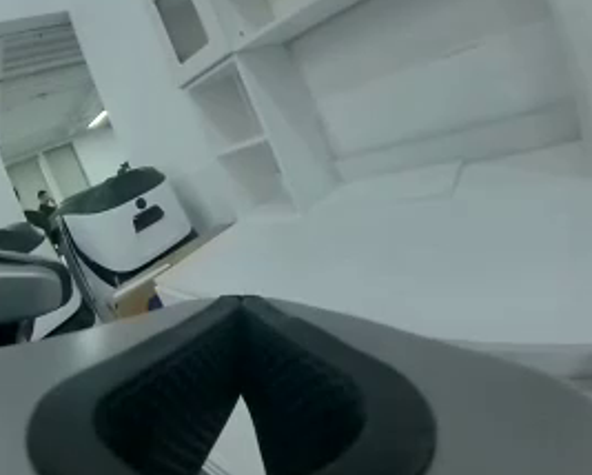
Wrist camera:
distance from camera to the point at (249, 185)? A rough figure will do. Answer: 115 centimeters
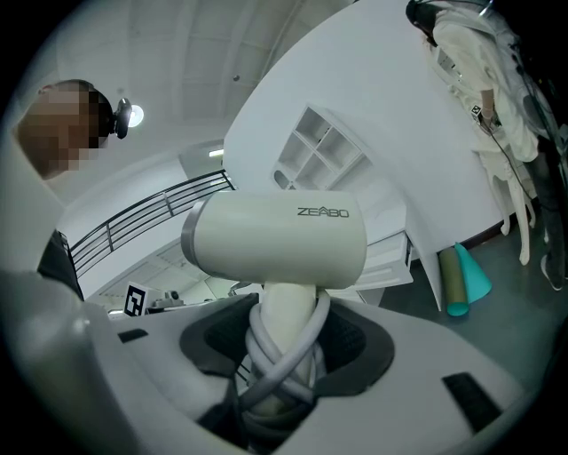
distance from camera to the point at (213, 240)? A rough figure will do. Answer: 9 centimeters
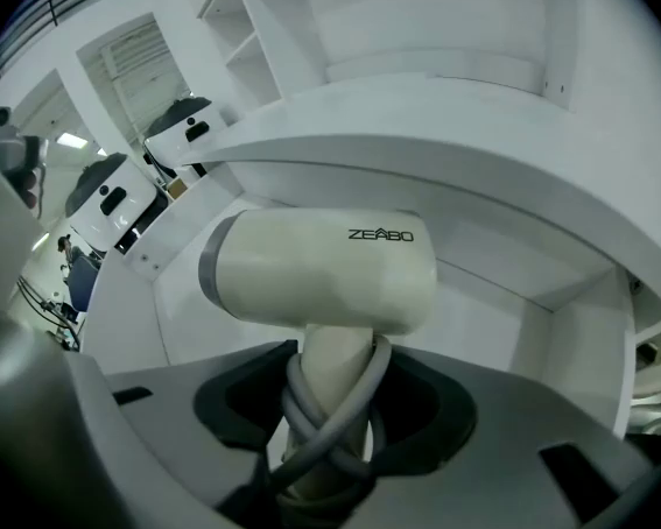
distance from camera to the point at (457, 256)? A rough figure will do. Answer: 13 centimeters
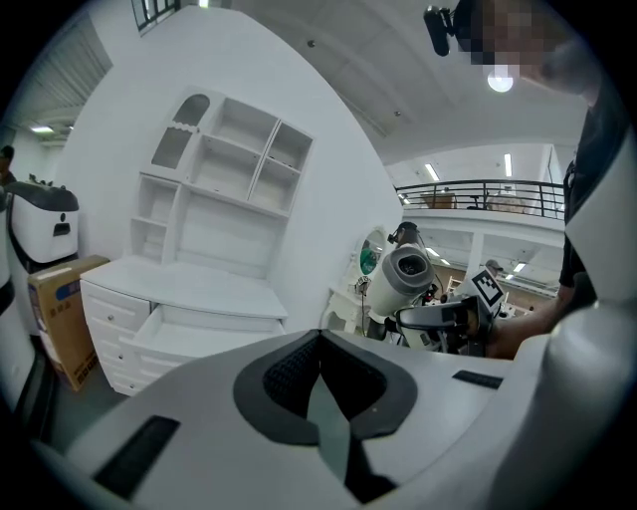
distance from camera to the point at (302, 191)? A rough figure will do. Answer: 125 centimeters
